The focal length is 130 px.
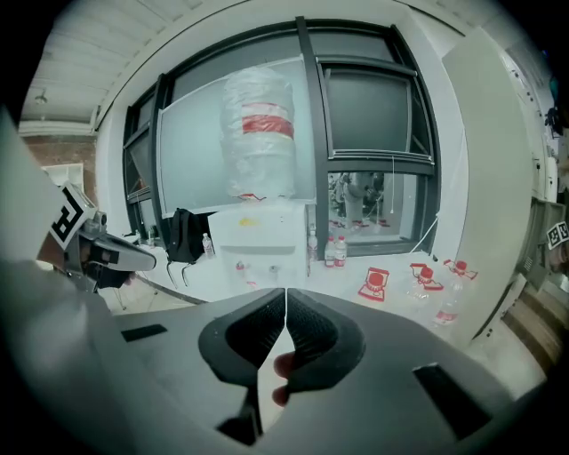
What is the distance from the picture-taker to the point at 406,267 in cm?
69.5

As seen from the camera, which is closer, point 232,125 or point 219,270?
point 232,125

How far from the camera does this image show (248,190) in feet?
1.271

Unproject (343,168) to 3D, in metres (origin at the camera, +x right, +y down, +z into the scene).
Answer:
(0.374, -0.350, 0.799)

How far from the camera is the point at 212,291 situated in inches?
34.68

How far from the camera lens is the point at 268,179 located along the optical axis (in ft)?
1.225

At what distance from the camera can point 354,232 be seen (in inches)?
40.30

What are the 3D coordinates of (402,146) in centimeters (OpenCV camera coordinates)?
(87.7, -57.5, 74.3)

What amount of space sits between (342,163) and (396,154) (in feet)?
1.306

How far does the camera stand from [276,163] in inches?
14.69

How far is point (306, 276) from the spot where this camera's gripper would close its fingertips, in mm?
329

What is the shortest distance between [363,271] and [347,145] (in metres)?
0.851

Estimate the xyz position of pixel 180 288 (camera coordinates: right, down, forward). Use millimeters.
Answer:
(-958, 598, 964)

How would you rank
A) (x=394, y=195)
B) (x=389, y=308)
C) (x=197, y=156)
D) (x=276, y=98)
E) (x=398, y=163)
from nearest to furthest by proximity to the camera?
(x=276, y=98) < (x=389, y=308) < (x=398, y=163) < (x=394, y=195) < (x=197, y=156)

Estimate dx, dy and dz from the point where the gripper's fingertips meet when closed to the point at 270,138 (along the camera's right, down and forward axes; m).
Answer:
(-0.036, -0.293, 0.239)

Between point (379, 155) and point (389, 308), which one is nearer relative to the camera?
point (389, 308)

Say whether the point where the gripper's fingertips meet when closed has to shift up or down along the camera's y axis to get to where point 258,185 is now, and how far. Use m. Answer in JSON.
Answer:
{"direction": "up", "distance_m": 0.160}

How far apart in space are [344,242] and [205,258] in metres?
1.110

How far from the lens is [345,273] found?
2.548ft

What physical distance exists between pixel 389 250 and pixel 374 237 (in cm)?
16.4

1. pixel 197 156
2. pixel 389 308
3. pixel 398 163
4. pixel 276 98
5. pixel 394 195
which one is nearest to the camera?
pixel 276 98

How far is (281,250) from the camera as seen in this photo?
0.404 m

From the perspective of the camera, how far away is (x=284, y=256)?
0.415m

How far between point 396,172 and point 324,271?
0.858 metres

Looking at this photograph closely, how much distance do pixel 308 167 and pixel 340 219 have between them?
1.510 ft

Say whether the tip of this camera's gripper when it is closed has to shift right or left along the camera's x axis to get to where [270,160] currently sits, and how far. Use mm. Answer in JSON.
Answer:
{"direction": "left", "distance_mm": 36}

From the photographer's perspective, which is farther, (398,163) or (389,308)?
(398,163)
